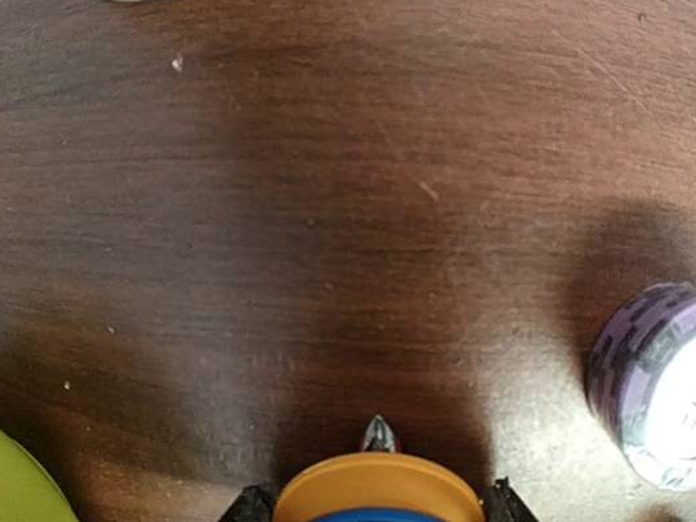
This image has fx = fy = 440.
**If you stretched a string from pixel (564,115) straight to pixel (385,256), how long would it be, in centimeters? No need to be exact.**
5 centimeters

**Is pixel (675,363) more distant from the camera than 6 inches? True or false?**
false

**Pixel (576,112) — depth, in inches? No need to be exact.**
3 inches

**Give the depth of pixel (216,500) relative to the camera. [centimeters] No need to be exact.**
10 centimeters

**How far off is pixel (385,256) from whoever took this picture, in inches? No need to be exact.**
3 inches

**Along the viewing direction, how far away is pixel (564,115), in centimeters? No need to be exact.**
8 centimeters

